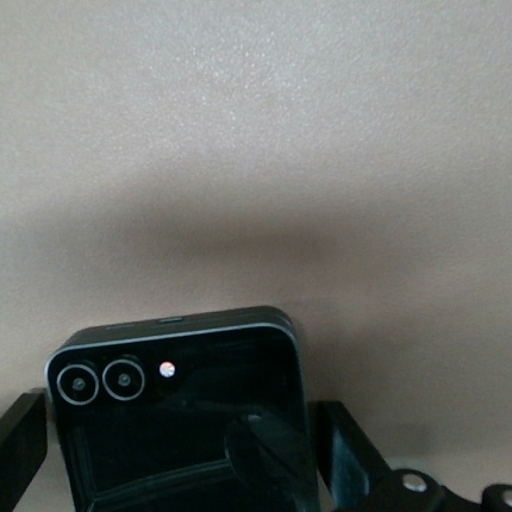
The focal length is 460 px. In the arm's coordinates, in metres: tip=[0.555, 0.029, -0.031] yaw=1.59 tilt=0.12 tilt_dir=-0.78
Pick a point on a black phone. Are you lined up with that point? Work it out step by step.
Black phone: at (182, 411)
Spot straight below the gripper: (183, 405)
Error right in the image ≈ 0.005 m
Error up in the image ≈ 0.019 m
Image right, in the arm's axes = (cos(yaw), sin(yaw)) = (cos(1.59), sin(1.59)) = (-0.019, 1.000)
Image up, in the arm's axes = (-sin(yaw), cos(yaw)) = (-1.000, -0.019)
Move = error right × image right + error up × image up = 0.005 × (-0.019, 1.000) + 0.019 × (-1.000, -0.019) = (-0.019, 0.005) m
Target = tip + move = (0.555, 0.029) + (-0.019, 0.005) = (0.536, 0.034) m
Length of the move = √((-0.019)² + 0.005²) = 0.01965 m
Lined up (within 0.02 m)? 0.01965 < 0.02, so yes
